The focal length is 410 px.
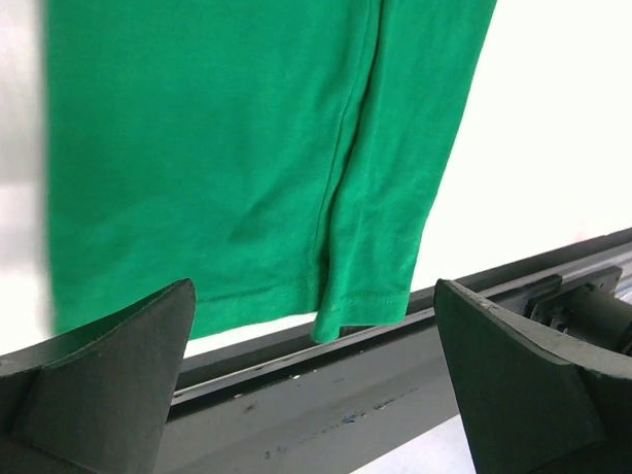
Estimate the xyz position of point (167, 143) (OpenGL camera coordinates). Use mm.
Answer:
(-63, 39, -171)

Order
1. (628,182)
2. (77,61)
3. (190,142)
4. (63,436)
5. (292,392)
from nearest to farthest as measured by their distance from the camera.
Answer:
(63,436) < (77,61) < (190,142) < (292,392) < (628,182)

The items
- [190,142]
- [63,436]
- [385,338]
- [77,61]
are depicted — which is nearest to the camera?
[63,436]

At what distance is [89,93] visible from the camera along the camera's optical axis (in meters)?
0.15

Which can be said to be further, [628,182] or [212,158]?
[628,182]

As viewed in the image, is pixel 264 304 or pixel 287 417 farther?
pixel 287 417

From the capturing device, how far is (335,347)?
11.39 inches

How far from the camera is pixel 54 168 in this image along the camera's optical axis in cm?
15.2

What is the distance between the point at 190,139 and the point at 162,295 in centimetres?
8.1

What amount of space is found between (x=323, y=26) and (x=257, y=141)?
2.41 inches

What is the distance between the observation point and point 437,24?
0.22 m

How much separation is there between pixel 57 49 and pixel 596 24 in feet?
1.14

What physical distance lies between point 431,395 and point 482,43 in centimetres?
30.4

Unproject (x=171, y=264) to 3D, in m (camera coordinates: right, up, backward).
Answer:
(-0.069, -0.013, -0.192)

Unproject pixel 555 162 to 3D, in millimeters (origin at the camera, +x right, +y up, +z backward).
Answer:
(200, 62, -333)

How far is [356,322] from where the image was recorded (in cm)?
26.8

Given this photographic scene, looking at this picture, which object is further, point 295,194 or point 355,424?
point 355,424

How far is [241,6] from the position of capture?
0.16 m

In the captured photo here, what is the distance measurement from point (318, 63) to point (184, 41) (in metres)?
0.06

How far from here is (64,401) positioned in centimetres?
7.3

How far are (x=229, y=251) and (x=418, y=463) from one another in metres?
0.35

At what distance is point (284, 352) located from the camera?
26.3cm

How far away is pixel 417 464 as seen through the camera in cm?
42.3
